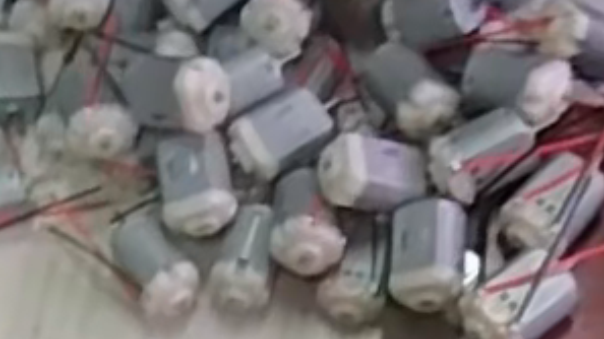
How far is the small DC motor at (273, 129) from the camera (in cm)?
33.6
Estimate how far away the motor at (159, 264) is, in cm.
33.9
